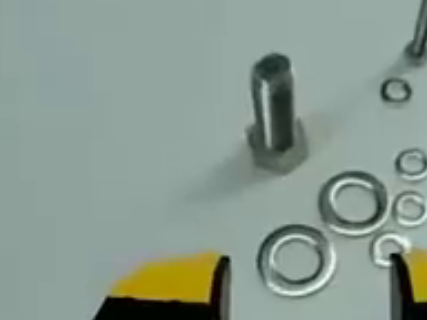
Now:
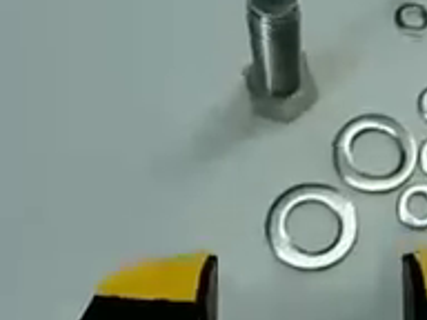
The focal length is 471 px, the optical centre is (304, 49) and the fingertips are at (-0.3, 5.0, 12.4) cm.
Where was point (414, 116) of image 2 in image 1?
[392, 174]
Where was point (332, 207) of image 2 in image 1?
[316, 246]
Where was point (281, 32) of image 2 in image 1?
[278, 98]
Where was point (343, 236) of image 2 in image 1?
[323, 270]
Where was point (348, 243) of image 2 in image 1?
[327, 276]
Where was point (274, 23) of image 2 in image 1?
[273, 90]
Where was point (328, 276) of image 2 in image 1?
[308, 303]
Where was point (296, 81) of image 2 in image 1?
[290, 140]
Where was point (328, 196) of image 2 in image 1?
[312, 237]
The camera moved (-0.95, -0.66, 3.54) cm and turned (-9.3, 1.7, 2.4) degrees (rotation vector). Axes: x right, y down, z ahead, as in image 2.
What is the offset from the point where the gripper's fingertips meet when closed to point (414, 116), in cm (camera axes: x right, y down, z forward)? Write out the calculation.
Match in image 1: (392, 174)
Lens distortion: small
With the camera's turn undone = (392, 174) rotated by (9.3, -1.7, -2.4) degrees = (379, 91)
Shift in x = 379 − 414 = -35 px
Pixels from centre = 379 − 304 = 75 px
Depth = (focal length × move right − pixels from centre × move ahead) ÷ shift = (471 × (-0.95) − 75 × 3.54) ÷ (-35) = (-447.45 − 265.5) ÷ (-35) = -712.95 ÷ (-35) = 20.4 cm
Right of the camera ≈ 4.9 cm
Down from the camera ≈ 3.0 cm
Offset = (right, down, depth) − fingertips = (4.9, 3.0, 20.4) − (-0.3, 5.0, 12.4) = (5.2, -2.0, 8.0) cm
If I closed now, would that point be between the fingertips? no
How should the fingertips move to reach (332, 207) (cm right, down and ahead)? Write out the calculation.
Match in image 1: (316, 246)
Lens distortion: too large to triangulate
Depth by eye ≈ 18.4 cm
Right of the camera ≈ 1.1 cm
Down from the camera ≈ 6.4 cm
Offset = (right, down, depth) − fingertips = (1.1, 6.4, 18.4) − (-0.3, 5.0, 12.4) = (1.4, 1.4, 6.0) cm
If I closed now, would that point be between the fingertips? no
